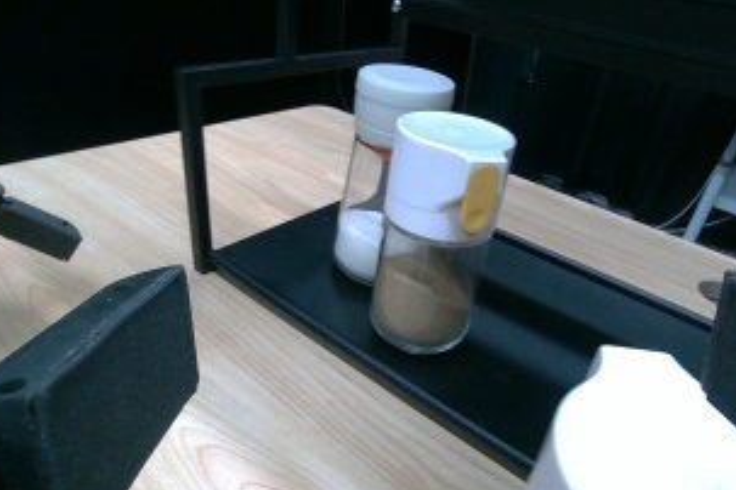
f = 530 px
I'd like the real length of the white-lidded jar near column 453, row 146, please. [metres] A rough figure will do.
~0.13m.
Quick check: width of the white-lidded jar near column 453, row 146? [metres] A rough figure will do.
~0.05m.
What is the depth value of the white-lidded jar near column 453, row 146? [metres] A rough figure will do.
~0.24m.
